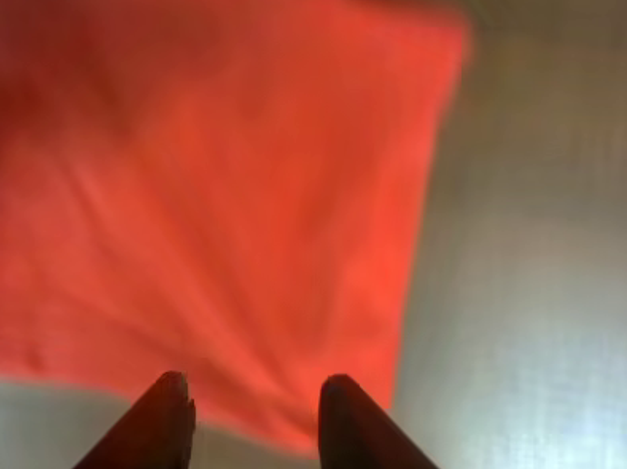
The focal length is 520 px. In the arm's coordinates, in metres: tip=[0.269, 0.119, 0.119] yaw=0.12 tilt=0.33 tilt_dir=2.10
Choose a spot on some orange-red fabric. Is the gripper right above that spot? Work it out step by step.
Orange-red fabric: pixel (167, 97)
Going straight down, the gripper lands at: (291, 265)
Gap right in the picture ≈ -0.049 m
Gap up in the picture ≈ 0.064 m
Picture right, in the arm's axes = (cos(yaw), sin(yaw)) = (cos(0.12), sin(0.12)) = (0.993, 0.120)
Picture up, in the arm's axes = (-sin(yaw), cos(yaw)) = (-0.120, 0.993)
Move = gap right × picture right + gap up × picture up = -0.049 × (0.993, 0.120) + 0.064 × (-0.120, 0.993) = (-0.056, 0.058) m
Goal = tip + move = (0.269, 0.119) + (-0.056, 0.058) = (0.213, 0.177) m
Length of the move = √((-0.056)² + 0.058²) = 0.081 m
Lined up (within 0.02 m)? 0.081 ≥ 0.02, so no
